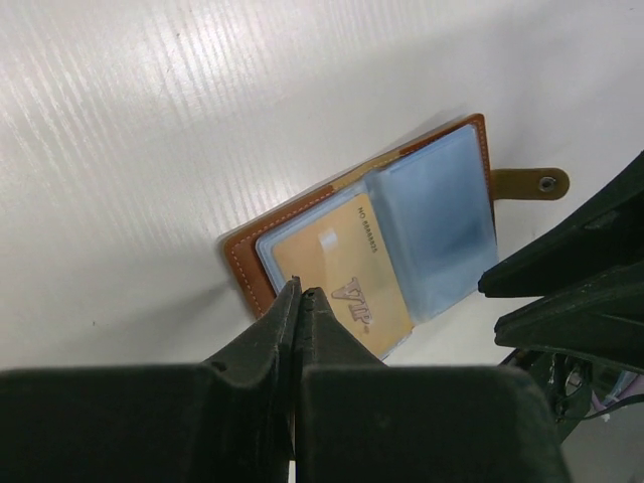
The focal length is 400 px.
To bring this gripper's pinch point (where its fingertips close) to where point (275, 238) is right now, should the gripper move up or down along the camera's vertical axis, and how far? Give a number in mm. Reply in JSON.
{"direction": "up", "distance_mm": 22}

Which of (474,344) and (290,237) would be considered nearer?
(290,237)

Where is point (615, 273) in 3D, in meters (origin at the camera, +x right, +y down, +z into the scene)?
(0.106, 0.010, 0.142)

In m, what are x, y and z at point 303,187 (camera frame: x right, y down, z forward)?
(-0.010, -0.026, 0.177)

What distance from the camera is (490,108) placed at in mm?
236

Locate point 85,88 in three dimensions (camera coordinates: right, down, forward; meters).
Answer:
(-0.078, -0.051, 0.126)

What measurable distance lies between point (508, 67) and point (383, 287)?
157 millimetres

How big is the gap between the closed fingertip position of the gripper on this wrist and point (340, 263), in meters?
0.040

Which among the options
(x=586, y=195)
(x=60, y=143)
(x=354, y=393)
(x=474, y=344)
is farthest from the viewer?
(x=586, y=195)

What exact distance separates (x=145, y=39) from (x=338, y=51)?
0.080 metres

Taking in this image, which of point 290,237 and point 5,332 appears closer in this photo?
point 5,332

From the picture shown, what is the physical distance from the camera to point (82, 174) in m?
0.130

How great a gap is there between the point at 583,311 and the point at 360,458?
0.151 metres

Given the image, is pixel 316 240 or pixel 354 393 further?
pixel 316 240

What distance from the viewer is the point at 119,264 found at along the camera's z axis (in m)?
0.142

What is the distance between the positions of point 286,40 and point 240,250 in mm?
87

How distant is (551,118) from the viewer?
10.76 inches

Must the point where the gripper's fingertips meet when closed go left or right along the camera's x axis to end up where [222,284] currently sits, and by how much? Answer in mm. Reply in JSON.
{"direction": "left", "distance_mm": 36}

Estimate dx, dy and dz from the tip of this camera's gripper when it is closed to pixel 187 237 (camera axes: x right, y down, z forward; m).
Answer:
(-0.047, -0.022, 0.004)

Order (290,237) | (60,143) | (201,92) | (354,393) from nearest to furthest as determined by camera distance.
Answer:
(354,393) < (60,143) < (201,92) < (290,237)

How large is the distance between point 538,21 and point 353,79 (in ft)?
0.501

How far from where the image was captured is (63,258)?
5.21 inches

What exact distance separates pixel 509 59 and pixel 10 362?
0.938 ft

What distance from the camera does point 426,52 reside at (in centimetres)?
20.0

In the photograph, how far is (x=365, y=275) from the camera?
195mm

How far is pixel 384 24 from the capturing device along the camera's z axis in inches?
7.23

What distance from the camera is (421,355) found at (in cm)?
24.7
